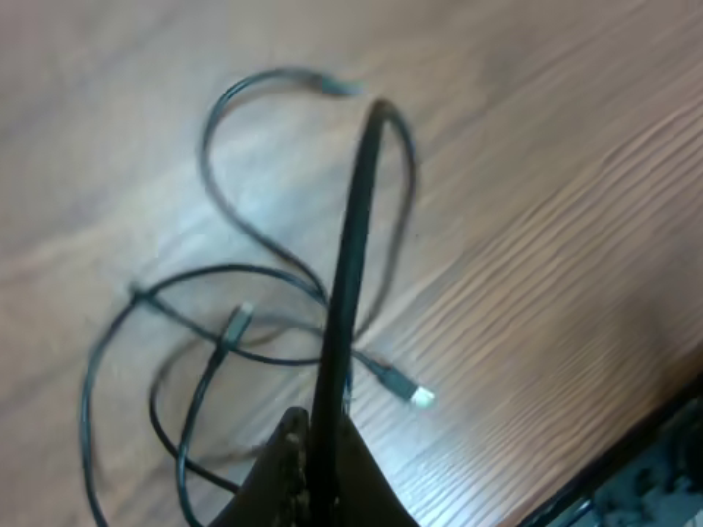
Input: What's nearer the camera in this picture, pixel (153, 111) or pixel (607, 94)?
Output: pixel (153, 111)
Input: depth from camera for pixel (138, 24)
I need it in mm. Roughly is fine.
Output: 321 mm
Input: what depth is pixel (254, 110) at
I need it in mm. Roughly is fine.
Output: 339 mm
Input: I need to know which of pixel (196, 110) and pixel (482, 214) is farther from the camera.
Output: pixel (482, 214)
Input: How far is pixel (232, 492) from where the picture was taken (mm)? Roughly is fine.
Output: 329 mm
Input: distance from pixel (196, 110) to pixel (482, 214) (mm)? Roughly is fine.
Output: 228 mm
